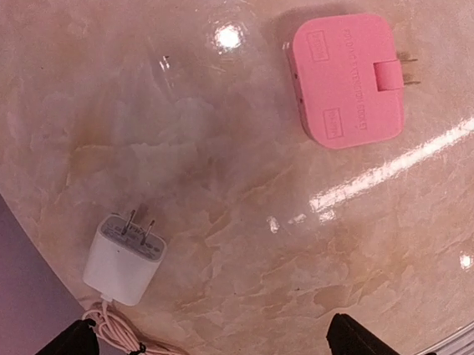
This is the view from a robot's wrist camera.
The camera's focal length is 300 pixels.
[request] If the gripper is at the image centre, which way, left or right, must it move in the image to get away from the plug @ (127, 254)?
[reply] Right.
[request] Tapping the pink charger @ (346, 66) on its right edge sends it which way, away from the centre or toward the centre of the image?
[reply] Toward the centre.
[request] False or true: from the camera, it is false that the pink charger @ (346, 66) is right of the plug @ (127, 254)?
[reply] False.
